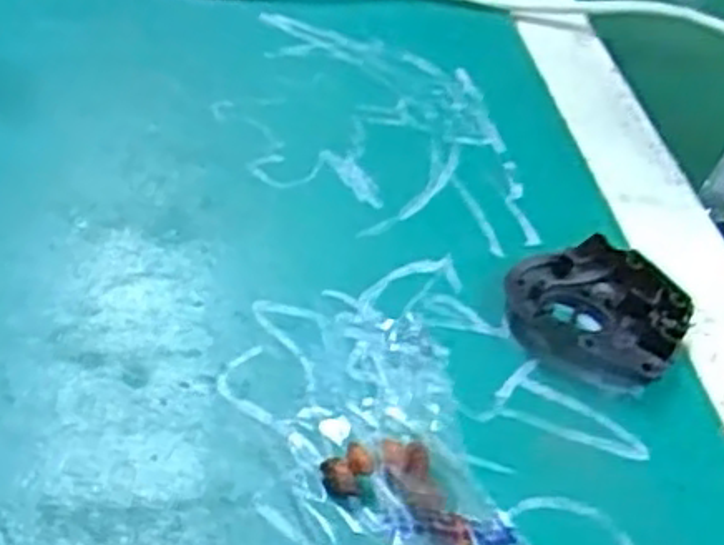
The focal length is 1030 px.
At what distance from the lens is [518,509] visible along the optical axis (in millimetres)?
300

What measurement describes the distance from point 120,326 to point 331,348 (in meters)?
0.070

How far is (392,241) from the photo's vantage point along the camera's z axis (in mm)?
382

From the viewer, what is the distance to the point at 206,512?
0.935ft

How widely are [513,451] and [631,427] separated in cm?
4.4

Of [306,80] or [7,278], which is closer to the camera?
[7,278]

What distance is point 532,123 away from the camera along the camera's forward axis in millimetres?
453

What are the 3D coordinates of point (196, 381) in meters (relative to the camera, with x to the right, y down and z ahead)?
(-0.052, 0.034, 0.320)

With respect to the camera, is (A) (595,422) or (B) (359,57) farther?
(B) (359,57)

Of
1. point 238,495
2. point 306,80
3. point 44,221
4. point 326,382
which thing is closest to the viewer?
point 238,495

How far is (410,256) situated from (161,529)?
145 mm

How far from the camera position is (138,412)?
1.011 feet

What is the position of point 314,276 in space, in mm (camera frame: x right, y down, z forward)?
(-17, 1, 359)

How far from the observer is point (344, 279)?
1.184 feet

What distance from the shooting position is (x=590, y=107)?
18.84 inches

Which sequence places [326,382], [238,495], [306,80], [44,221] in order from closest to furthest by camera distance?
[238,495], [326,382], [44,221], [306,80]

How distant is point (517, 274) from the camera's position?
36.4cm

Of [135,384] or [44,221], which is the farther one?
[44,221]

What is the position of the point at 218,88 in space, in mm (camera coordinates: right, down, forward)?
(-62, -79, 442)

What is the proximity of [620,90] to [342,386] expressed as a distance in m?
0.238

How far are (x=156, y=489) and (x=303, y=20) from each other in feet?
0.919

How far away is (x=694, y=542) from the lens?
11.74 inches

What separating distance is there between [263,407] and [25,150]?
6.39 inches
